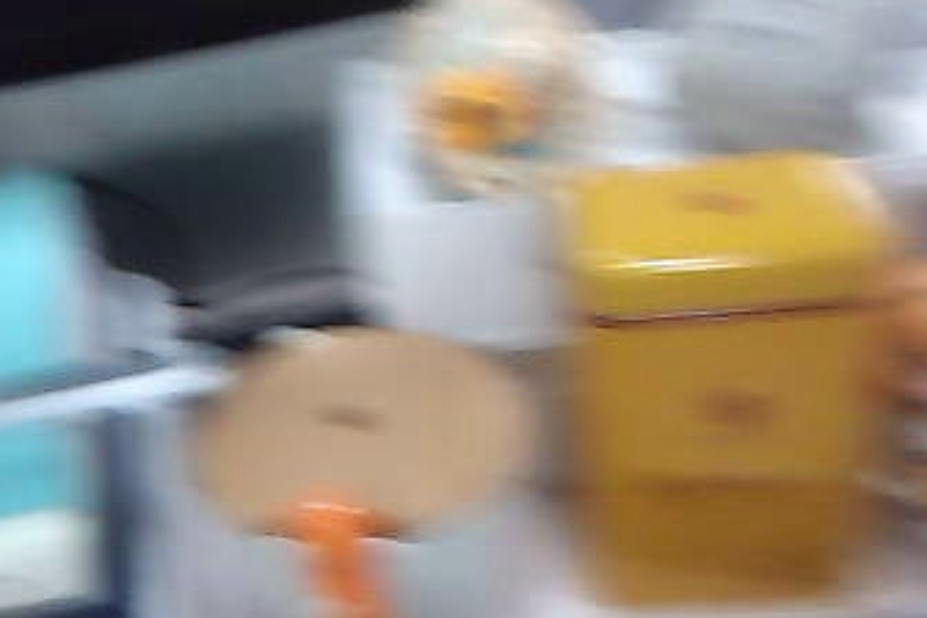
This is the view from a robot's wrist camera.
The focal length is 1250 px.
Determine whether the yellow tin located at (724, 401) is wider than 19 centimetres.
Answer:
No.
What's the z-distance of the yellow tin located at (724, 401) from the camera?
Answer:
36.3 centimetres.
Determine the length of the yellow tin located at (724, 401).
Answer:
14.1 centimetres.
